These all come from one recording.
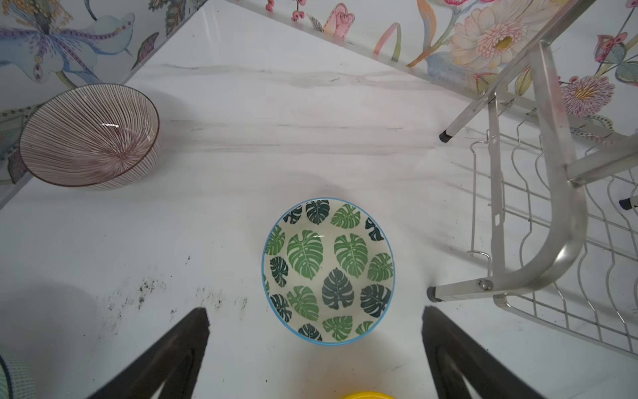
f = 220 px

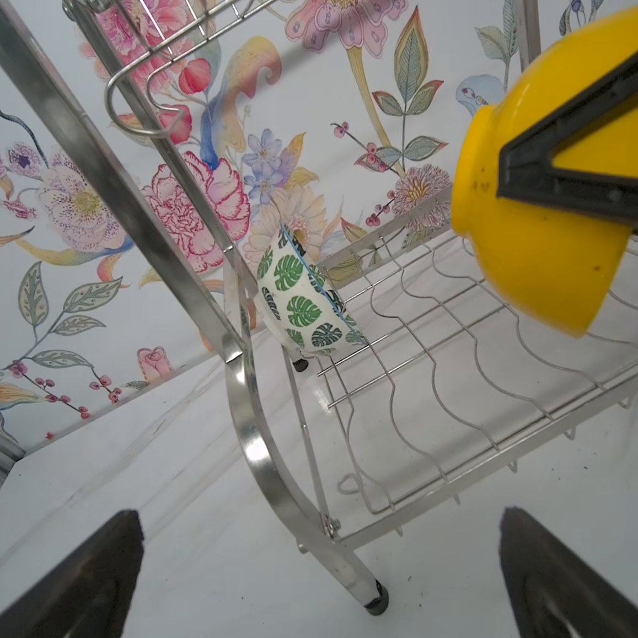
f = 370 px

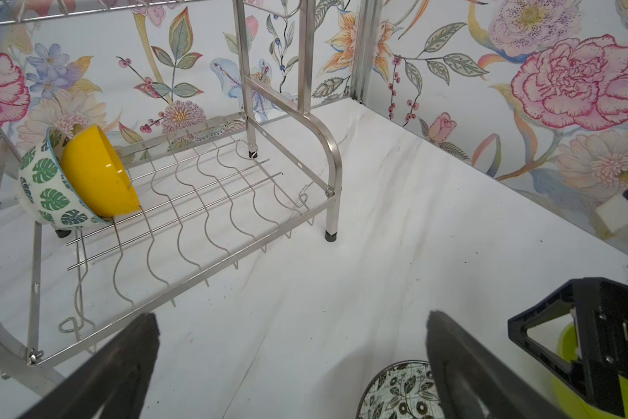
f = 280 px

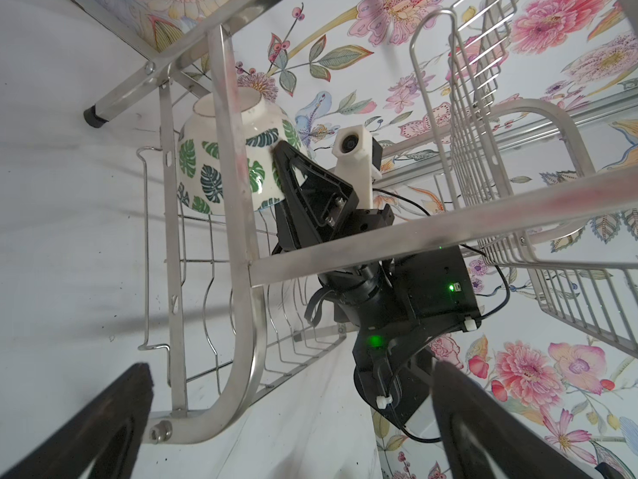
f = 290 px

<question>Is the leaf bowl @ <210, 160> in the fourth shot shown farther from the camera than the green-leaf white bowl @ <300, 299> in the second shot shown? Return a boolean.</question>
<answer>false</answer>
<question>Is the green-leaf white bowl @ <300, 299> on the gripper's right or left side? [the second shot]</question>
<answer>left</answer>
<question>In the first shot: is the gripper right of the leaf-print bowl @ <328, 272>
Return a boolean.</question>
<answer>false</answer>
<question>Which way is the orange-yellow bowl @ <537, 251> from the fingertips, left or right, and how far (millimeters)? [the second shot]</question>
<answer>75 right</answer>
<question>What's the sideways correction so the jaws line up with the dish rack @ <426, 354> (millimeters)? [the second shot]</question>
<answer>105 right</answer>
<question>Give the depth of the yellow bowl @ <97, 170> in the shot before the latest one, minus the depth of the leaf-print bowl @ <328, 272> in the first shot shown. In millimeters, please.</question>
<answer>47</answer>
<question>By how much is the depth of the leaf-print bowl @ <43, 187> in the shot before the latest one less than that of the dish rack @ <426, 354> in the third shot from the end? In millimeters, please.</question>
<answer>82</answer>
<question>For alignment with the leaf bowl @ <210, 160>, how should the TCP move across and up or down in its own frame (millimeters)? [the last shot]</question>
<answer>55 left / 29 up</answer>
